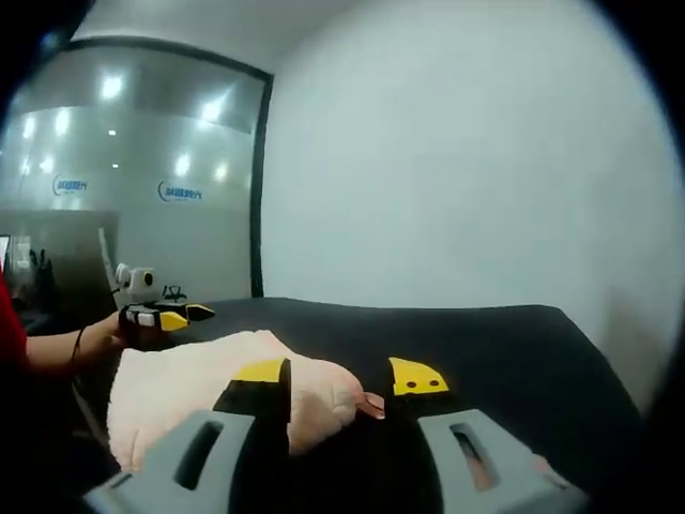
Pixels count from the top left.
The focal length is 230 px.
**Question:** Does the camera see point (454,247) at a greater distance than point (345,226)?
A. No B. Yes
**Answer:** A. No

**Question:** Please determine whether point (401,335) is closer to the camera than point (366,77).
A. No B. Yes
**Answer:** B. Yes

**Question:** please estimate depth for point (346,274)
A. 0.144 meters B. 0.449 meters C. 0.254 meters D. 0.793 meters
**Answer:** D. 0.793 meters

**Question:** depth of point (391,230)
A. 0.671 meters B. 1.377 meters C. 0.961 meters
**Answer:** A. 0.671 meters

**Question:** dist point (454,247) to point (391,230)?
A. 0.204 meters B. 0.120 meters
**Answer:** A. 0.204 meters

